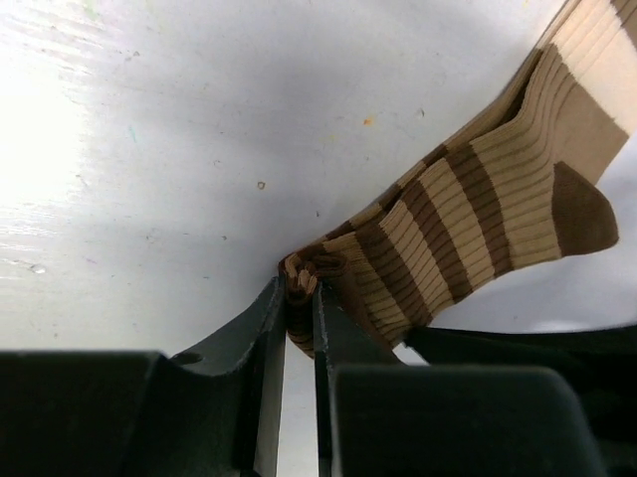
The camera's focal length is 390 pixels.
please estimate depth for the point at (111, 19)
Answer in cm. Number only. 9.9
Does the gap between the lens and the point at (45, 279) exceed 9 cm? yes
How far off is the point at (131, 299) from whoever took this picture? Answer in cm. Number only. 13.8
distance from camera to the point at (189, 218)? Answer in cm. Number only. 13.2
